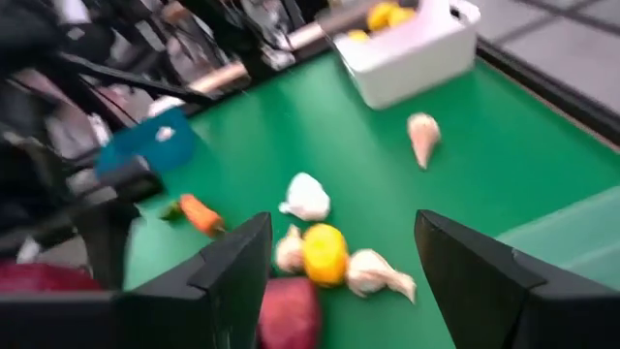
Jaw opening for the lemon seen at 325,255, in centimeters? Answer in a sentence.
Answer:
The span of the lemon seen at 325,255 from edge to edge is 4.7 cm.
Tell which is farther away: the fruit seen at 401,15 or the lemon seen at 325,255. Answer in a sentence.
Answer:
Looking at the fruit seen at 401,15 and the lemon seen at 325,255, the one further back is the fruit.
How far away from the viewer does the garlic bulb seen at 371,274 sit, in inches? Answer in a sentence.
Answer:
The estimated depth of the garlic bulb seen at 371,274 from the camera is 11.9 in.
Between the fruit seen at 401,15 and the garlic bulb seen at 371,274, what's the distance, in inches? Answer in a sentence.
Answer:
The distance of the fruit seen at 401,15 from the garlic bulb seen at 371,274 is about 19.6 in.
